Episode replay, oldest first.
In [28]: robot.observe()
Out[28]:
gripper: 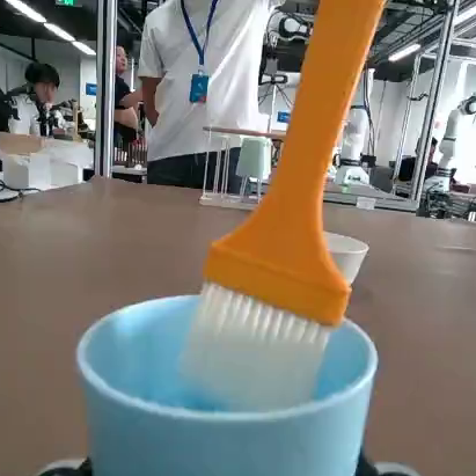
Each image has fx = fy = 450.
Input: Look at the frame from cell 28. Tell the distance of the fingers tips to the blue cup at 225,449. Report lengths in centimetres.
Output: 8.5
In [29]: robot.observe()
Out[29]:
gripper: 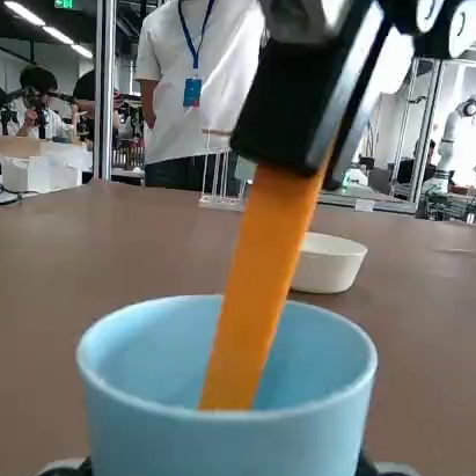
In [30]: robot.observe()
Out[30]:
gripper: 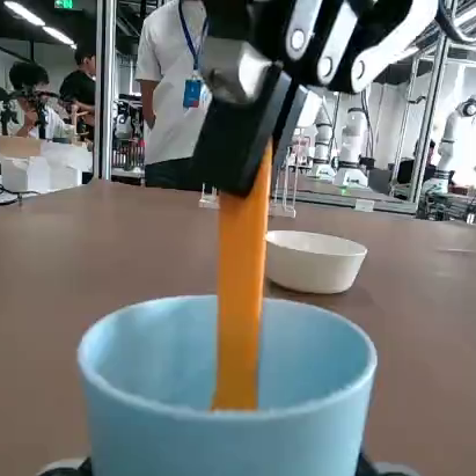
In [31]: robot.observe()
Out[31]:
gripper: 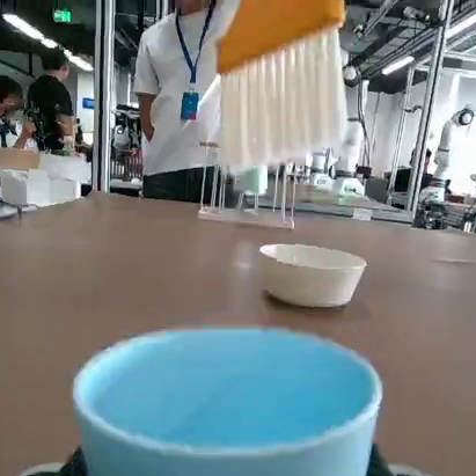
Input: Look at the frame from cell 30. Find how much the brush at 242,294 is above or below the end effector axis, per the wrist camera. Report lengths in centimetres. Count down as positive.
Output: -5.1
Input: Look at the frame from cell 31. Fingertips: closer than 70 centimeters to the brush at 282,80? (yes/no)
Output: Yes.
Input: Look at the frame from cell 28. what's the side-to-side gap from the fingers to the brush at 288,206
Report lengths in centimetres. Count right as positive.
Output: 1.6
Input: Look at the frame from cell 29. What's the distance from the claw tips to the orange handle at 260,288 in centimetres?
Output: 6.8
